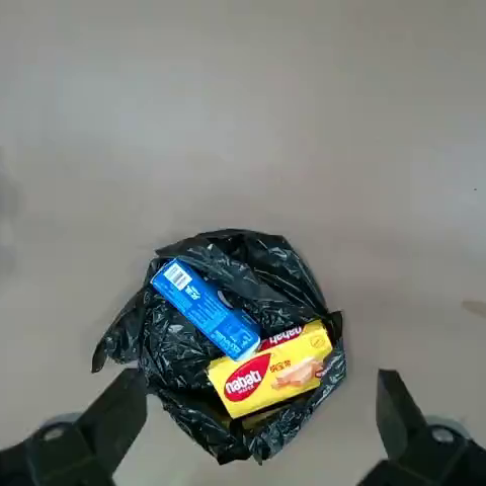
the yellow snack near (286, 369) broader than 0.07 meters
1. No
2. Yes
2
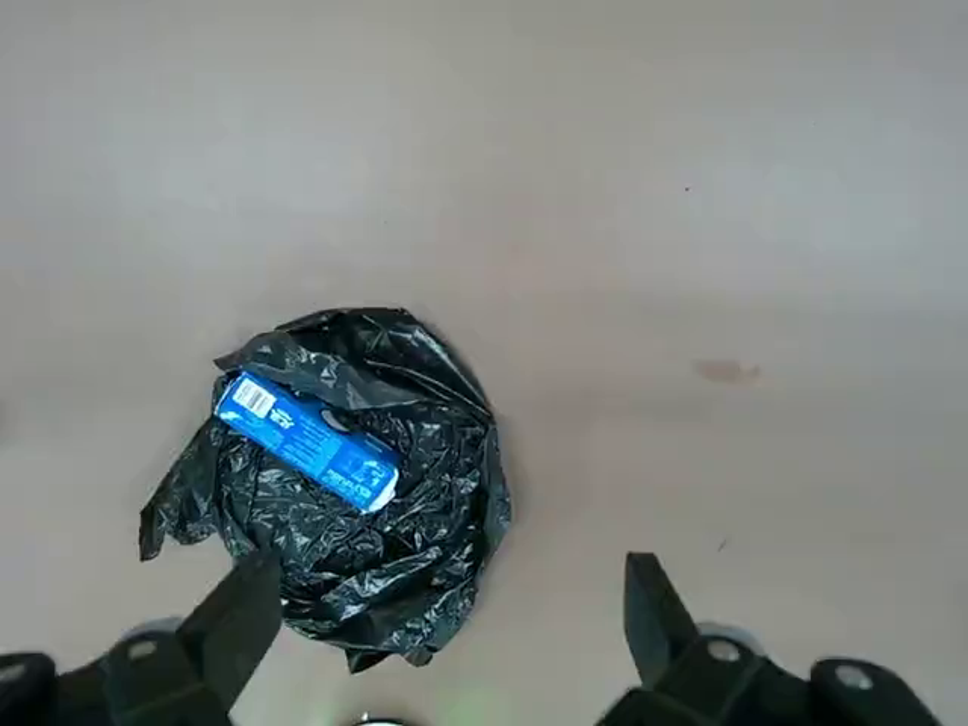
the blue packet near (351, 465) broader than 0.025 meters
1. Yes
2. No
1
